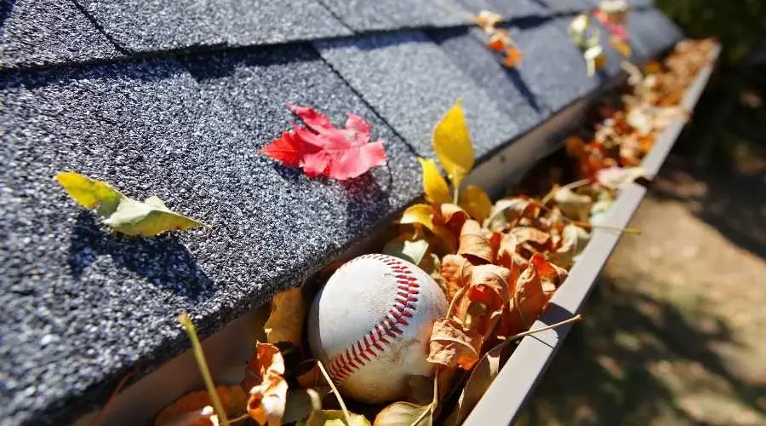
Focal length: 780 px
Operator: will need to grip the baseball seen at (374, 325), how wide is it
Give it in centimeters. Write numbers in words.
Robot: seven centimetres
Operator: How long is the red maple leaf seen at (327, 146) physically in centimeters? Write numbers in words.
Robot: seven centimetres
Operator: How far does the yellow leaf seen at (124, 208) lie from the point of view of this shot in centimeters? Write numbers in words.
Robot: thirty-four centimetres
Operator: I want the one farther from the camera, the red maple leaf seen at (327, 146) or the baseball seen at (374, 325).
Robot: the red maple leaf
